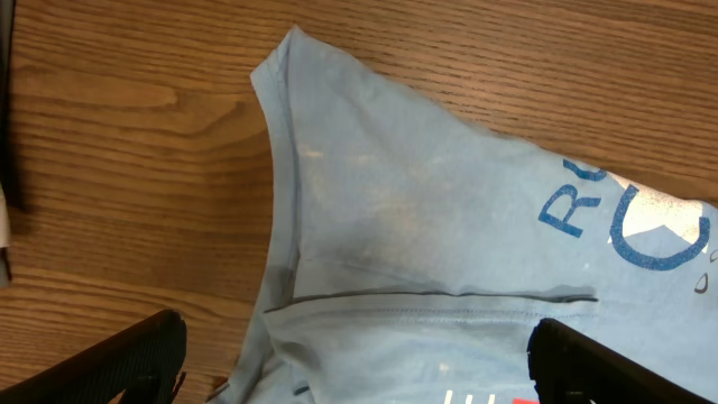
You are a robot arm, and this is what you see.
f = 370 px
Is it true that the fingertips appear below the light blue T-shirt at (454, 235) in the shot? Yes
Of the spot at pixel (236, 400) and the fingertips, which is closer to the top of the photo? The fingertips
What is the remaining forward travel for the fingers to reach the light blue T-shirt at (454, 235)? About 11.4 cm
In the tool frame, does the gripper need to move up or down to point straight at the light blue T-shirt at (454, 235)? Down
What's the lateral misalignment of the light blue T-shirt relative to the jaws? 5.6 cm to the right
